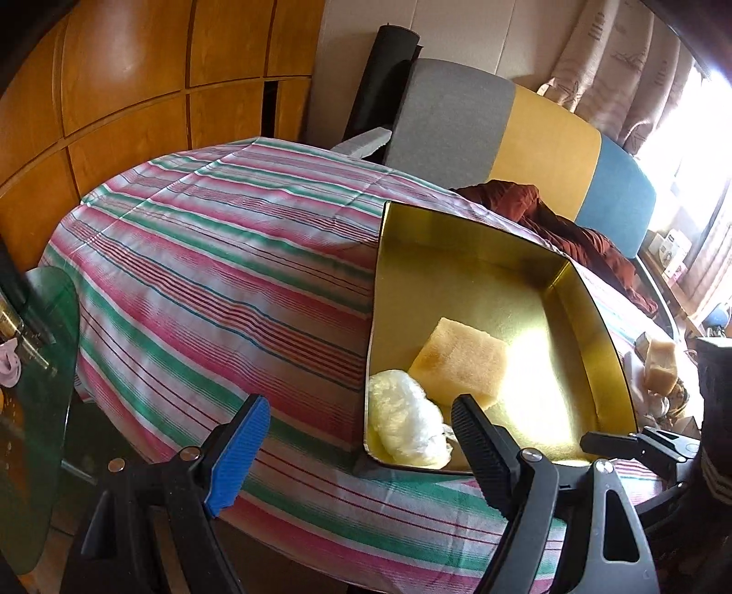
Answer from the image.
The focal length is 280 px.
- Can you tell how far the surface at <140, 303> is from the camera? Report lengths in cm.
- Around 22 centimetres
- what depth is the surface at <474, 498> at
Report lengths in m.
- Around 0.16 metres
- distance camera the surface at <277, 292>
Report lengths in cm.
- Around 26 centimetres
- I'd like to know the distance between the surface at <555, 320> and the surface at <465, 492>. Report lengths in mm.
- Around 242 millimetres
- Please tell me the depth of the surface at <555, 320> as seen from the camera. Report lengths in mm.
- Around 287 millimetres
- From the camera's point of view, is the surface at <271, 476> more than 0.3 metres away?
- No
